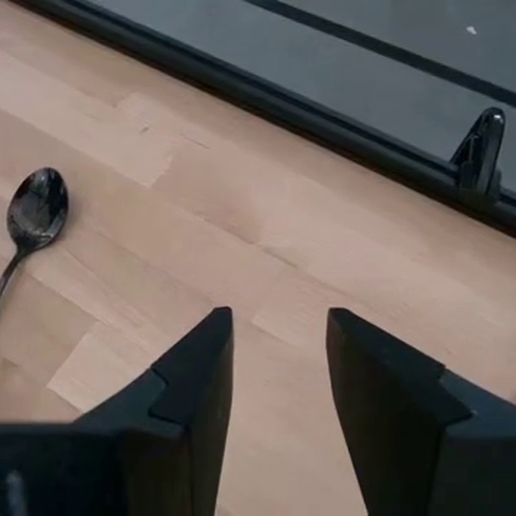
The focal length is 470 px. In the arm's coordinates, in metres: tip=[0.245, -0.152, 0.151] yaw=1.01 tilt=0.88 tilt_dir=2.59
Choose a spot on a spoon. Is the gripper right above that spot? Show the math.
Spoon: at (36, 212)
Where the gripper would land: (258, 443)
Offset right in the picture ≈ -0.141 m
Offset up in the picture ≈ 0.135 m
Picture right, in the arm's axes = (cos(yaw), sin(yaw)) = (cos(1.01), sin(1.01)) = (0.532, 0.847)
Picture up, in the arm's axes = (-sin(yaw), cos(yaw)) = (-0.847, 0.532)
Move = offset right × picture right + offset up × picture up = -0.141 × (0.532, 0.847) + 0.135 × (-0.847, 0.532) = (-0.189, -0.048) m
Target = tip + move = (0.245, -0.152) + (-0.189, -0.048) = (0.056, -0.200) m
Length of the move = √((-0.189)² + (-0.048)²) = 0.195 m
Lined up (within 0.02 m)? 0.195 ≥ 0.02, so no
